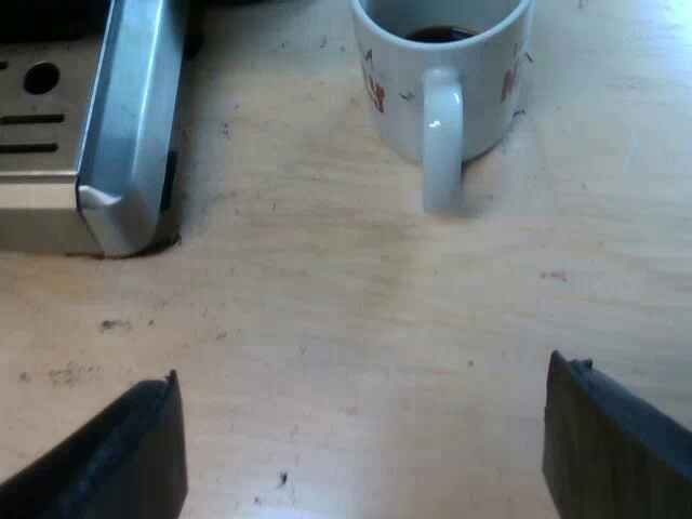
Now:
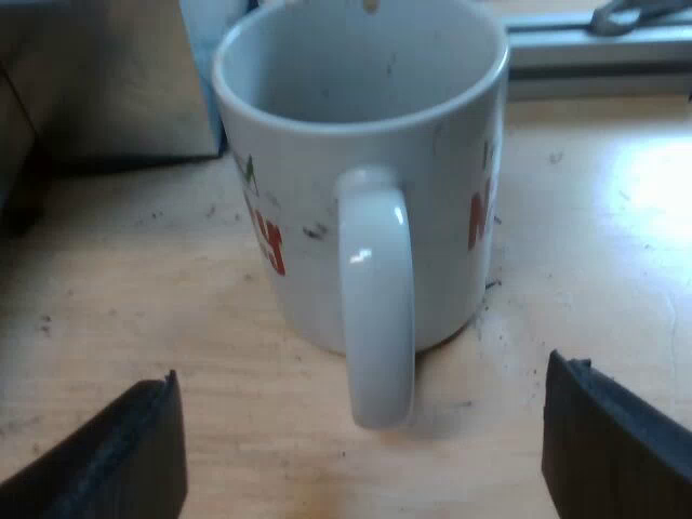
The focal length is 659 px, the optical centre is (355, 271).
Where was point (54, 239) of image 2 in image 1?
[217, 62]
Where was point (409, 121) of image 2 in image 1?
[469, 42]
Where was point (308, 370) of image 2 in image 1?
[394, 169]
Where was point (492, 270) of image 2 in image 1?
[520, 102]
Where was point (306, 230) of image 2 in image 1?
[401, 94]
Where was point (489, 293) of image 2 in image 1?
[514, 119]
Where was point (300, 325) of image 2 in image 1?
[389, 141]
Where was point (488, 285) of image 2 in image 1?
[515, 114]
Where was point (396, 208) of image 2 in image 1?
[455, 94]
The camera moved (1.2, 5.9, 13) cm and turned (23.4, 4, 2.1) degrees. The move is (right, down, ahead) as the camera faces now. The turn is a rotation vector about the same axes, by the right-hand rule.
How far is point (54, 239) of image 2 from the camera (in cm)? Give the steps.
Match in image 1: (217, 62)
Lens distortion: small
Without the rotation = (217, 62) rotated by (-23.4, -4, -2.1) degrees = (172, 343)
Parallax in x = 172 - 54 = 118 px
Pixels from centre = 172 - 355 = -183 px
Depth = (focal length · move right - pixels from centre · move ahead) / parallax = (659 · 1.2 - (-183) · 13) / 118 = (790.8 - (-2379)) / 118 = 3169.8 / 118 = 26.9 cm
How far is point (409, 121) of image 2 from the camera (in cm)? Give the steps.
Match in image 1: (469, 42)
Lens distortion: small
Without the rotation = (469, 42) rotated by (-23.4, -4, -2.1) degrees = (414, 318)
Parallax in y = 318 - 121 = 197 px
Pixels from centre = 318 - 271 = 47 px
Depth = (focal length · move down - pixels from centre · move ahead) / parallax = (659 · 5.9 - 47 · 13) / 197 = (3888.1 - 611) / 197 = 3277.1 / 197 = 16.6 cm
